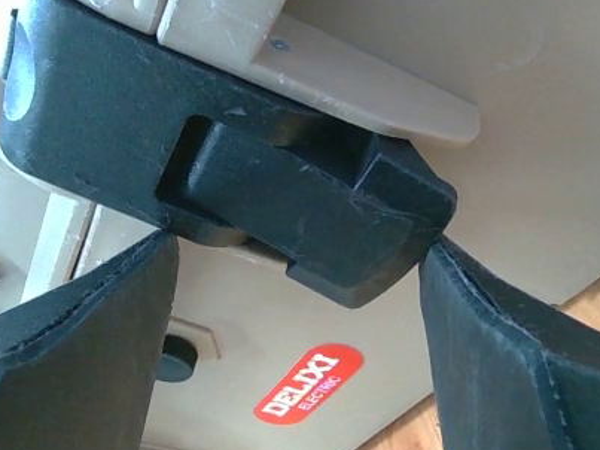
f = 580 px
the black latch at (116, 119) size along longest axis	9.6 centimetres
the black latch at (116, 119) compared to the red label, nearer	The black latch
